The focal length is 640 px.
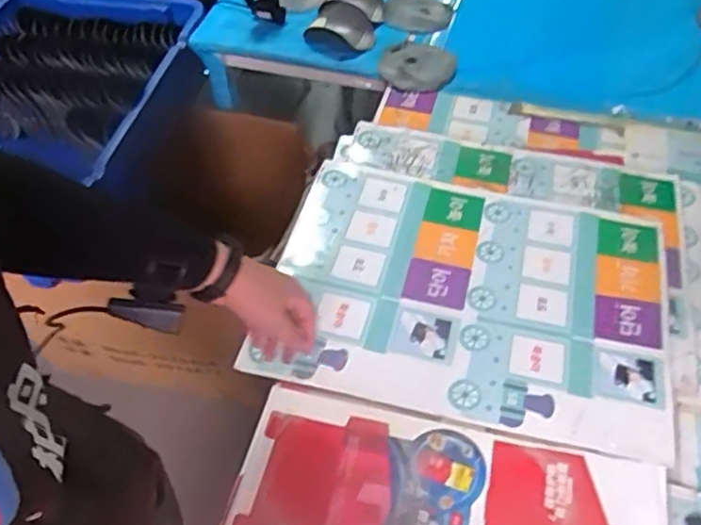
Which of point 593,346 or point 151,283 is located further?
point 593,346

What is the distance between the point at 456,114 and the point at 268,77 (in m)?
1.486

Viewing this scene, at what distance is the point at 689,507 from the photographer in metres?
0.714

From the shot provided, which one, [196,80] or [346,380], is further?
[196,80]

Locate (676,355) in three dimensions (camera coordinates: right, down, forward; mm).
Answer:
(429, 122, 824)

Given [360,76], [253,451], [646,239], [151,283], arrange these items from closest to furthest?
1. [151,283]
2. [253,451]
3. [646,239]
4. [360,76]

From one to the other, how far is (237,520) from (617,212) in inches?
27.69

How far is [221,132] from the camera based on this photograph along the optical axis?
4.770 feet

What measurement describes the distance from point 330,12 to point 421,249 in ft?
2.116

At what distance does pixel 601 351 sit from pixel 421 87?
629 millimetres

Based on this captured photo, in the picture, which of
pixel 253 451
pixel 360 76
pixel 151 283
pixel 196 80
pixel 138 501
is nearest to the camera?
pixel 138 501

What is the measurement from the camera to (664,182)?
1.022 metres

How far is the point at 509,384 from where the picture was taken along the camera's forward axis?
2.628ft

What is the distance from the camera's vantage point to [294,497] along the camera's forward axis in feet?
2.440

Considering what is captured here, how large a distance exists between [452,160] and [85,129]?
2.187ft

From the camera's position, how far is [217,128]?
145.4 centimetres

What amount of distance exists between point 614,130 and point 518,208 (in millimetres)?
292

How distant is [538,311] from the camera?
87.6cm

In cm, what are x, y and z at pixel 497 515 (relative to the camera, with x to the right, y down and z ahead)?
(16.4, 27.9, 71.3)

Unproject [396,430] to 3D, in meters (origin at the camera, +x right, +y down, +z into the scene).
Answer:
(0.056, 0.201, 0.775)

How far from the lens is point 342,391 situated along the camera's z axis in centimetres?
80.5

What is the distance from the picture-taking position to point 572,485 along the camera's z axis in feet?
2.372

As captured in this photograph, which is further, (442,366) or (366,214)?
(366,214)
